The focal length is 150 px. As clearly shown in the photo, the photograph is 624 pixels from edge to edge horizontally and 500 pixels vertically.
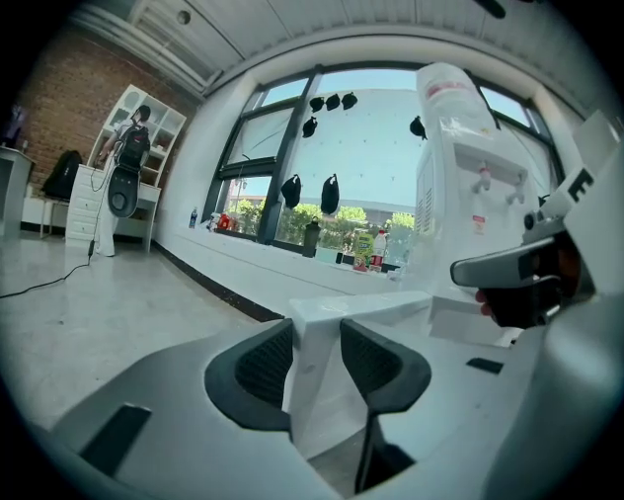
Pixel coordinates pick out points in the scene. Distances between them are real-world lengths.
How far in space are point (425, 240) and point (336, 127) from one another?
118.7 centimetres

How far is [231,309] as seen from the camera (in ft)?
2.546

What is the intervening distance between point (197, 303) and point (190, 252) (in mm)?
576

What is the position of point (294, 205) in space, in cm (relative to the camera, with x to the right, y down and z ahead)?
(-13.0, -33.7, 108.5)

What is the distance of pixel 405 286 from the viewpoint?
1.448 ft

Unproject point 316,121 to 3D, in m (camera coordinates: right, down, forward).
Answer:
(0.032, -1.135, 1.067)

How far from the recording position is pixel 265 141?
1205mm

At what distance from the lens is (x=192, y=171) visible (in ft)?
3.914

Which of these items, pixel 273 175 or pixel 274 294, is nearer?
pixel 274 294

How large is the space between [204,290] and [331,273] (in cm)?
91.6

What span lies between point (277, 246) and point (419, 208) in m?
0.887

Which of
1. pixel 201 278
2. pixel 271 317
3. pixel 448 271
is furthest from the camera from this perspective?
pixel 201 278

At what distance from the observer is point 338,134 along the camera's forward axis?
0.996 m

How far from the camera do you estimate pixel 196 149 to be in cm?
123.9

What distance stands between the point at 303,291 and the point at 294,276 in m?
0.078

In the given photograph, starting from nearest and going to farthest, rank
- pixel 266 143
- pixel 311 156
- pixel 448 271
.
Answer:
pixel 448 271, pixel 311 156, pixel 266 143

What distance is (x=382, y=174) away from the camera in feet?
2.855

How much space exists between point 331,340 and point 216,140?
2.087m

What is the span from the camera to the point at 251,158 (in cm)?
124.7

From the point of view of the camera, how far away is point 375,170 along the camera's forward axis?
88.7cm

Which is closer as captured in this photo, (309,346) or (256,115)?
(309,346)

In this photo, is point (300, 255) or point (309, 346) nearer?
point (309, 346)

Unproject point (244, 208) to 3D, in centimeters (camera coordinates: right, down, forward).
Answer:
(-64.0, -38.7, 131.9)
